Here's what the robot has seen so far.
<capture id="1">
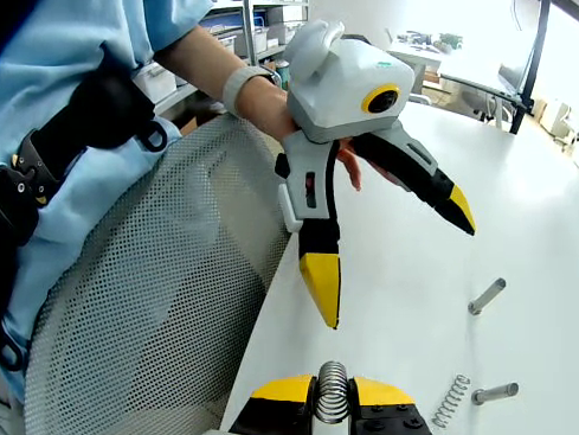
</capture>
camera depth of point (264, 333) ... 8.8 inches.
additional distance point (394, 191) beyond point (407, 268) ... 3.5 inches.
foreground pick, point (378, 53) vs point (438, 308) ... Point (378, 53).
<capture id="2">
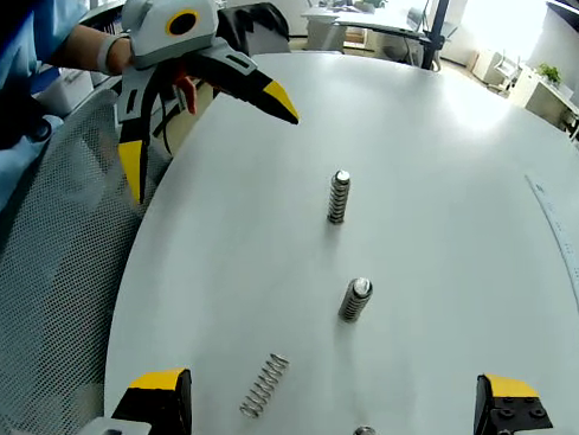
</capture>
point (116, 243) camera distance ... 10.3 inches.
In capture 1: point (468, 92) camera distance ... 76.9 inches.
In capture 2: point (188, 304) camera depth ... 7.9 inches.
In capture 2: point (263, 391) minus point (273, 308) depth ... -1.6 inches.
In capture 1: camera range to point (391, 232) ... 11.4 inches.
